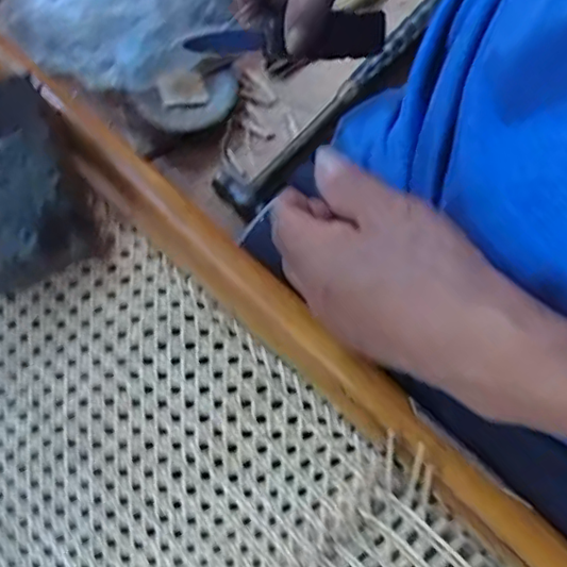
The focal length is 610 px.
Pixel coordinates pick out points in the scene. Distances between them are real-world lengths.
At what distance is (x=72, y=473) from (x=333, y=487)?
6.81 inches

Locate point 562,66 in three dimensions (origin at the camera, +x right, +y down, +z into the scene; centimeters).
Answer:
(10.5, -8.1, 26.1)

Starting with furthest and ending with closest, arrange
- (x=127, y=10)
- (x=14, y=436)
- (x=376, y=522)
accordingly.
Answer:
(x=127, y=10), (x=14, y=436), (x=376, y=522)

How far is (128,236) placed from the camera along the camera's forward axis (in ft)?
1.349

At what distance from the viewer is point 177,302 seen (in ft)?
1.312

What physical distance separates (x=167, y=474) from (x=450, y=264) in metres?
0.231

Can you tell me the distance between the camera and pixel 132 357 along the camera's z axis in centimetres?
39.6

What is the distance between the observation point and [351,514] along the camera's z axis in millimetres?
361

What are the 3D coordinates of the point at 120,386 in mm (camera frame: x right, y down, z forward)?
(-108, 69, 394)

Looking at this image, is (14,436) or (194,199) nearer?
(14,436)

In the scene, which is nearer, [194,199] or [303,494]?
[303,494]

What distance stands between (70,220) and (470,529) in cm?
30.5

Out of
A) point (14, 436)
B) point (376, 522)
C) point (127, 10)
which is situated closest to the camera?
point (376, 522)

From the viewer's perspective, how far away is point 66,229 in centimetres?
38.0

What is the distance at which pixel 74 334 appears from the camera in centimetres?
40.4

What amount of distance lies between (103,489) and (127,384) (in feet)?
0.236

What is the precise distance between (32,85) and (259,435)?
0.878 feet

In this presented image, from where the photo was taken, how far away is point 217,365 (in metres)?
0.390

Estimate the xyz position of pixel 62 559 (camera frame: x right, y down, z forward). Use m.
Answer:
(-0.149, 0.185, 0.381)

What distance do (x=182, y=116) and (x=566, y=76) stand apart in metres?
0.328

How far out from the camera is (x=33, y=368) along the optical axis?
1.320 feet

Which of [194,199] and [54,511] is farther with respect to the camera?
[194,199]

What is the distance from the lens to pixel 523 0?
284 mm
